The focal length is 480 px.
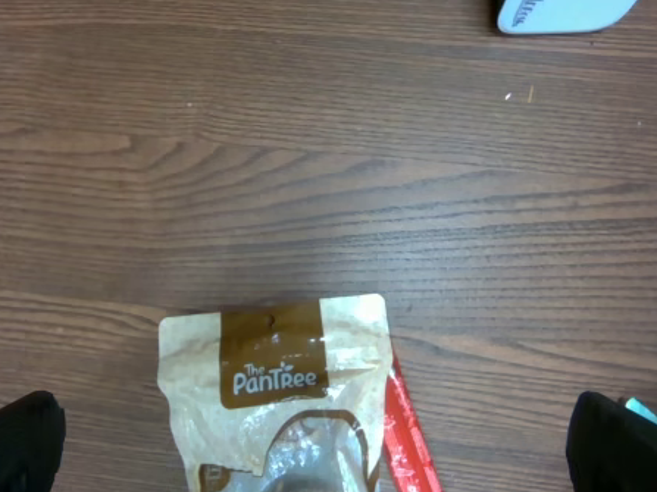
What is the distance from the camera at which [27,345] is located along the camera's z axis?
0.33 meters

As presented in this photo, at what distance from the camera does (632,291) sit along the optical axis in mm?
339

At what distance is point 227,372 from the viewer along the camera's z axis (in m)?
0.30

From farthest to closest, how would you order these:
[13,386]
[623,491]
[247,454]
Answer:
[13,386] → [247,454] → [623,491]

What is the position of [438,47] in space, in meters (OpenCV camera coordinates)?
(0.081, -0.147, 0.359)

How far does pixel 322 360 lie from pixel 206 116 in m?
0.20

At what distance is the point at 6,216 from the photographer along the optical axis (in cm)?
33.9

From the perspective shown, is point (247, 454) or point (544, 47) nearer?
point (247, 454)

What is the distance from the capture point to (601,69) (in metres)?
0.36

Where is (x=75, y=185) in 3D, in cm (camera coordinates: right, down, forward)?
(-18.6, -4.4, 34.2)

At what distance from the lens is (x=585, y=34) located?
361mm

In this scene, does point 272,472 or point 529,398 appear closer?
point 272,472

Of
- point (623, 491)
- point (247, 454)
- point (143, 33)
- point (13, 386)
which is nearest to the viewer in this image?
point (623, 491)

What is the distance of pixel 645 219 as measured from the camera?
1.133 feet

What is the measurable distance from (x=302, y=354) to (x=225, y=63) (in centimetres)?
22.0

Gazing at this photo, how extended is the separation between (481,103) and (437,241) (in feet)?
0.35

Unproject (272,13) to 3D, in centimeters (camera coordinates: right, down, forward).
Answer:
(-4.3, -17.6, 36.0)

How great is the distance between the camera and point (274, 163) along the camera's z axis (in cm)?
34.6

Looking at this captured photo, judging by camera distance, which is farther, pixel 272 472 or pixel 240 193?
pixel 240 193

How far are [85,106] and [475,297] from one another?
317 millimetres

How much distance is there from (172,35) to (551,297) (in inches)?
13.26

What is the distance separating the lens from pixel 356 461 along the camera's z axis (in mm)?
315

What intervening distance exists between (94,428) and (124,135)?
211mm
